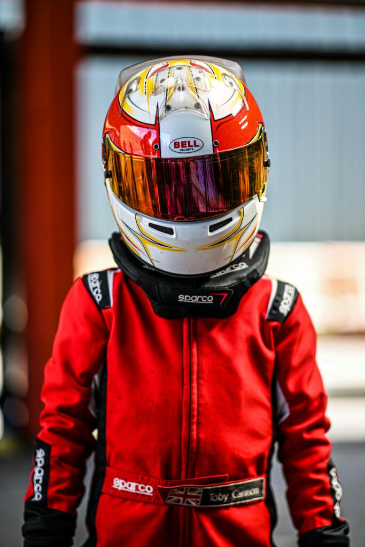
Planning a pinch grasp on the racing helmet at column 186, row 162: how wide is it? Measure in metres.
0.24
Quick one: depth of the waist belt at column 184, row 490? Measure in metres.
1.24
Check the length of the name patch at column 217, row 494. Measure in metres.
0.15
